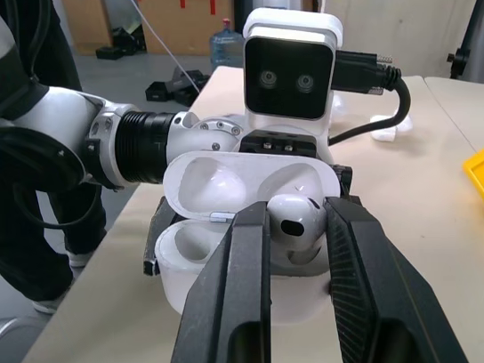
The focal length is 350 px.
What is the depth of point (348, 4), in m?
0.957
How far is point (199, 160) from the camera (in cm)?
12.5
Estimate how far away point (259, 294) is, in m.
0.063
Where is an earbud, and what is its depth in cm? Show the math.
Pixel: (297, 217)
Edges: (296, 195), (296, 250)
Size in pixels = 250 - 195 = 55 px
Real size ≈ 1.6 cm
Distance from the camera = focal length · real size / size in pixels = 350 · 1.6 / 55 = 10.2 cm
